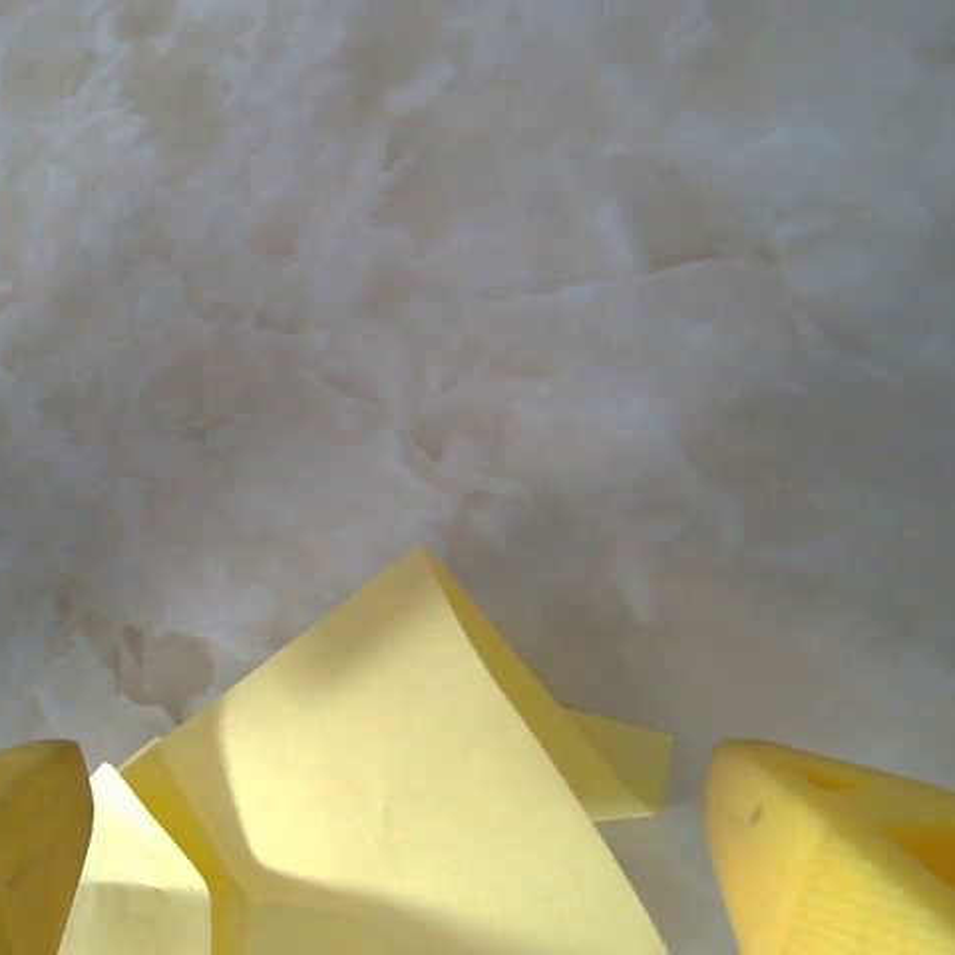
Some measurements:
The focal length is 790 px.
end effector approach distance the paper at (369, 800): 5.8 cm
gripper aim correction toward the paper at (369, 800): 0.6 cm left, 6.7 cm down
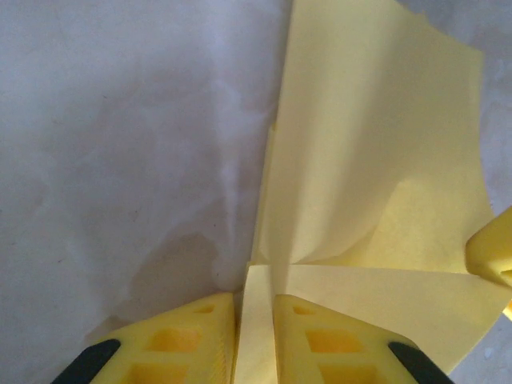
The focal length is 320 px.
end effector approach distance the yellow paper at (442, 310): 3.6 cm
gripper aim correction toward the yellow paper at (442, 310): 8.6 cm right, 3.8 cm down
